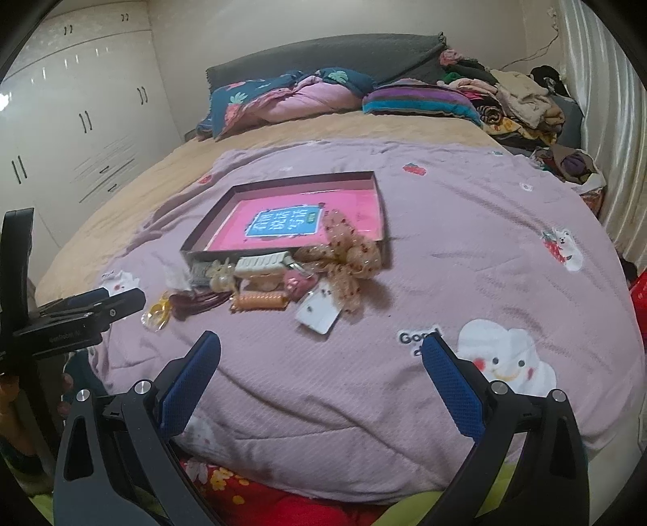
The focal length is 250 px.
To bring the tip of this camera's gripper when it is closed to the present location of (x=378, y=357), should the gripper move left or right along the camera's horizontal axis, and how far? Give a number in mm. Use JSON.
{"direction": "right", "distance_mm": 54}

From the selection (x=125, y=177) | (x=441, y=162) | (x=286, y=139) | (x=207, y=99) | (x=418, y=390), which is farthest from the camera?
(x=207, y=99)

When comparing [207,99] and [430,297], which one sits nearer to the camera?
[430,297]

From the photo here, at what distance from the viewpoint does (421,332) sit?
0.233 meters

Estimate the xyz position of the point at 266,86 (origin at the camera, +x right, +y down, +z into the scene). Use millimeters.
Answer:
(-321, -1041, 1141)

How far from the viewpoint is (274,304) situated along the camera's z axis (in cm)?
28.5

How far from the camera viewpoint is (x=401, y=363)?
21.6 centimetres

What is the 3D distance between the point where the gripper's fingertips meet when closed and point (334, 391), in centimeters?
10.9

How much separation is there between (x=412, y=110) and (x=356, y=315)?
1181 millimetres

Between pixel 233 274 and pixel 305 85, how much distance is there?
4.549ft

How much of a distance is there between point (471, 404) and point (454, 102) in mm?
1370

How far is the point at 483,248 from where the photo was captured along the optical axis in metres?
0.298

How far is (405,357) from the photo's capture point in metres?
0.219

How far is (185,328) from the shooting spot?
0.282m

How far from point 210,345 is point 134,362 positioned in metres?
0.277

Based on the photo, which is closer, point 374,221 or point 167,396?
point 167,396

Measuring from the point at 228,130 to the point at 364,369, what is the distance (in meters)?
1.518

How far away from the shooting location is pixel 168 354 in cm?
25.4

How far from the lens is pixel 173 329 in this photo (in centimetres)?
28.3

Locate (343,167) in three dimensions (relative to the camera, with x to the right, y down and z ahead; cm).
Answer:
(5.1, -23.2, 55.6)

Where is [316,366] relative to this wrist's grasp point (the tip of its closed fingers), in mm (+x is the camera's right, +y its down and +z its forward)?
(-6, 61, 99)

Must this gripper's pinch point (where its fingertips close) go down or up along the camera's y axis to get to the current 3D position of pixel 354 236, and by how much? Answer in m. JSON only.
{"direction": "up", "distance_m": 0.069}

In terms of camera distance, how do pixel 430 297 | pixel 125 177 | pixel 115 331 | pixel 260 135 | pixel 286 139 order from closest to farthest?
pixel 430 297 < pixel 115 331 < pixel 286 139 < pixel 260 135 < pixel 125 177

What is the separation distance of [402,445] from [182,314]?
1.015 feet

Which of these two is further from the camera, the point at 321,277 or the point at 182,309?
the point at 182,309

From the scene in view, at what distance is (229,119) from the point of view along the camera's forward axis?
1193 millimetres

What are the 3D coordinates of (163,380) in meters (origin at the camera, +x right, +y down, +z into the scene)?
(-0.058, 0.042, 0.071)
